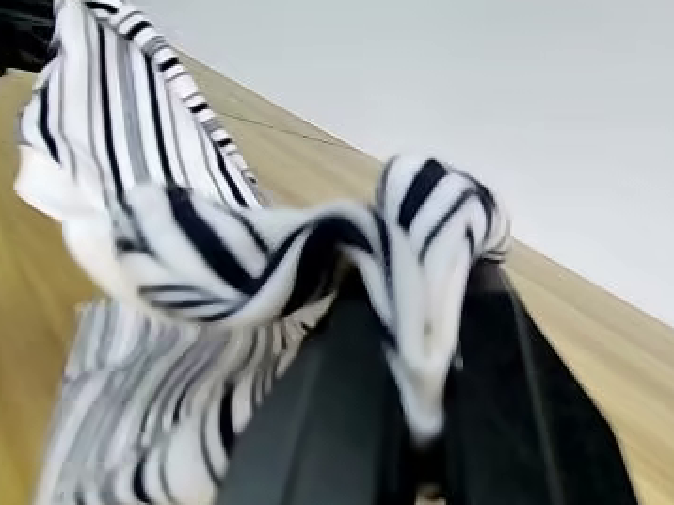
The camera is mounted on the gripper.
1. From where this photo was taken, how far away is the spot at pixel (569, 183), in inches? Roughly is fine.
26
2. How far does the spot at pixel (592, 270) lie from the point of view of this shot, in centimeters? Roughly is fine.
66
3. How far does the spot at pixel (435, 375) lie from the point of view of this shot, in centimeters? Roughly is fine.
6
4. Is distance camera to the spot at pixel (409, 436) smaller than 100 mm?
yes
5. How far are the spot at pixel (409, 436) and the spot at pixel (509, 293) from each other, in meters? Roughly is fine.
0.02
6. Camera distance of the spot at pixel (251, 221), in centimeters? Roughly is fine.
8
